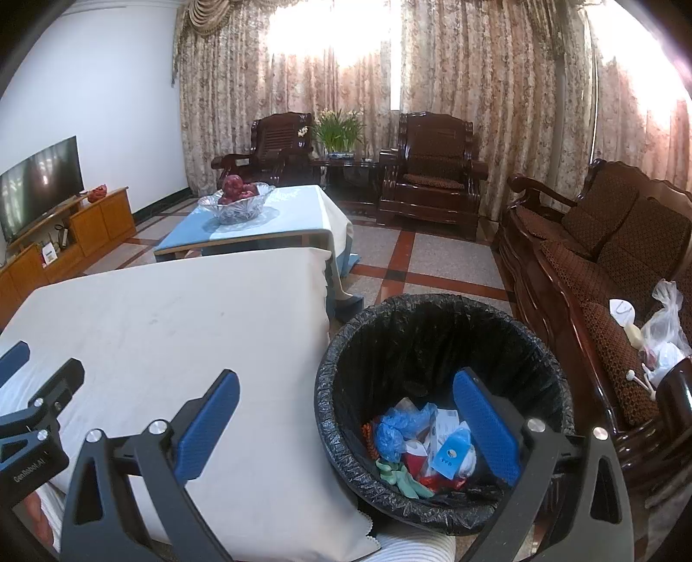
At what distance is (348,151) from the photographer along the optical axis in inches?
83.42

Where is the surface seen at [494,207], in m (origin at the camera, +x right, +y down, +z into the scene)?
(1.555, -0.922, 2.397)

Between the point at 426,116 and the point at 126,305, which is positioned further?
the point at 426,116

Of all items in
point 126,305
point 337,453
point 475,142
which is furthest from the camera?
point 475,142

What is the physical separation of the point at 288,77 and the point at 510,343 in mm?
3232

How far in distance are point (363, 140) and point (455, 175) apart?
1.020m

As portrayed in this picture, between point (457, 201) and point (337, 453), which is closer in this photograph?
point (337, 453)

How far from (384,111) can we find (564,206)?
6.245ft

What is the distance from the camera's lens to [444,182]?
1894 millimetres

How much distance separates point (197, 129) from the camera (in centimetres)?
281.5

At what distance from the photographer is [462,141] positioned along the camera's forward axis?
203.0 centimetres

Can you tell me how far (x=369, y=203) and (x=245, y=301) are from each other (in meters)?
1.937

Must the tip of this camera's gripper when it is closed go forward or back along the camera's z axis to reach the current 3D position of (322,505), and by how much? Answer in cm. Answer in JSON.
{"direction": "forward", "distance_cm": 7.1}

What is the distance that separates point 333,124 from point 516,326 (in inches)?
86.22

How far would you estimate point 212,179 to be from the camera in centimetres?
323.7

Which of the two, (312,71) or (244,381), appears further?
(312,71)

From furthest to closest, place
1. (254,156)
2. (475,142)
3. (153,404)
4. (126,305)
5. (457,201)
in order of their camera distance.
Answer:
(254,156)
(475,142)
(457,201)
(126,305)
(153,404)

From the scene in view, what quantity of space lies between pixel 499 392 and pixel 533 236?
3.792 feet

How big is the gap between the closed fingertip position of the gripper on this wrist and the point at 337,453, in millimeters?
146

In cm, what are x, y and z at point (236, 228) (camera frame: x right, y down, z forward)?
(-34.4, -20.7, 76.3)

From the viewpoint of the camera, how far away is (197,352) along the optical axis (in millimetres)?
358

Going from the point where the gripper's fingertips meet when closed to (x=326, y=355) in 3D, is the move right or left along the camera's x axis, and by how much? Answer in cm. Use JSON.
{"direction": "left", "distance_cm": 2.7}

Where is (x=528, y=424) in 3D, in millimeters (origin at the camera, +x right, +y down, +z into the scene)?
(56, 40, 61)

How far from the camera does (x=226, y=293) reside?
48.3cm

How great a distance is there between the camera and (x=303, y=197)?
103.1cm

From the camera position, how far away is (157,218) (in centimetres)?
275.8

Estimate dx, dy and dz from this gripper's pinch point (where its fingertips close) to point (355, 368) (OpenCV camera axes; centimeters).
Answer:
(1.1, 6.5, 22.8)
